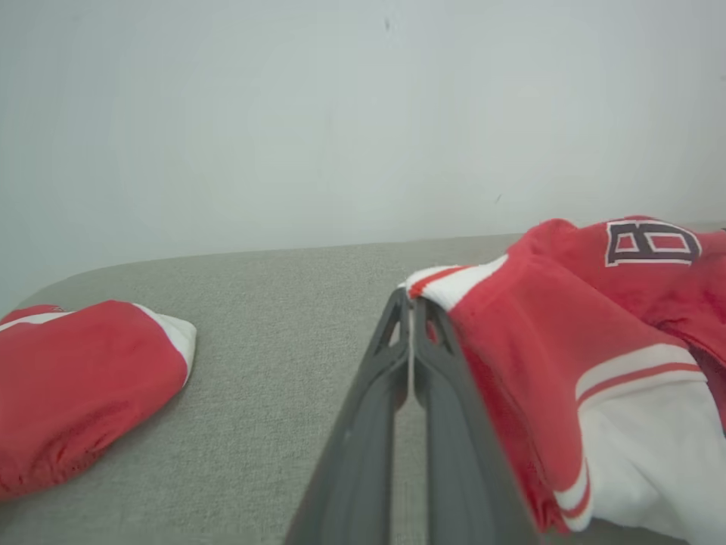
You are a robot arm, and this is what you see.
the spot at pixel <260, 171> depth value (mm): 571
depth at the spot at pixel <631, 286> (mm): 187
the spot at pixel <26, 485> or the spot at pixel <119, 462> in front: spot at pixel <26, 485>
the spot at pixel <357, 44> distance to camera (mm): 505
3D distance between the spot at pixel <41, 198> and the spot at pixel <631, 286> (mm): 727
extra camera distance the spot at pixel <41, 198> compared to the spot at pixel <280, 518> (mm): 383
